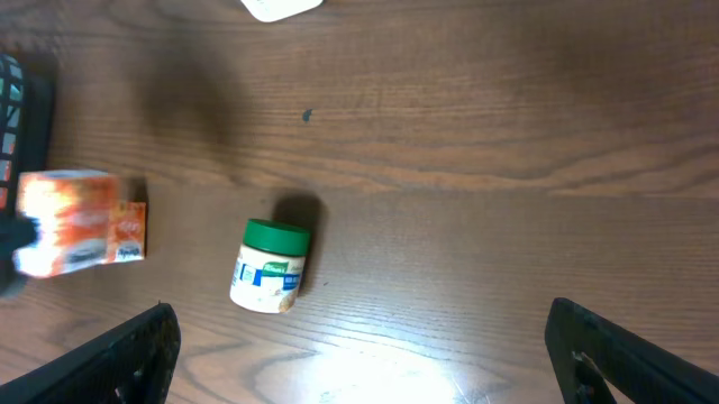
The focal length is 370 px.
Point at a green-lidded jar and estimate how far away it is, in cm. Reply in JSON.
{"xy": [275, 241], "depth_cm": 34.9}
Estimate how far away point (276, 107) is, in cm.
42.9
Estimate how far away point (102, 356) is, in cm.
6.9
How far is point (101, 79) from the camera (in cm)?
51.1
